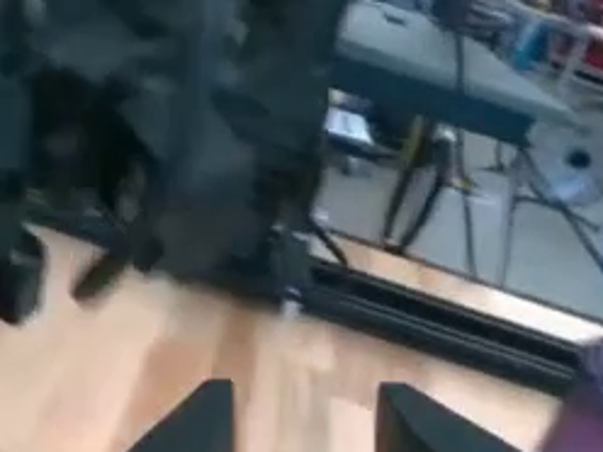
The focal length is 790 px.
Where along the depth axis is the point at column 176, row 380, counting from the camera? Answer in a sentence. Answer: In camera coordinates, the point at column 176, row 380 has a depth of 0.505 meters.
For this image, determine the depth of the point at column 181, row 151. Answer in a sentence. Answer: The point at column 181, row 151 has a depth from the camera of 0.252 meters.
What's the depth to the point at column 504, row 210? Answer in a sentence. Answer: The photo places the point at column 504, row 210 at a depth of 3.922 meters.
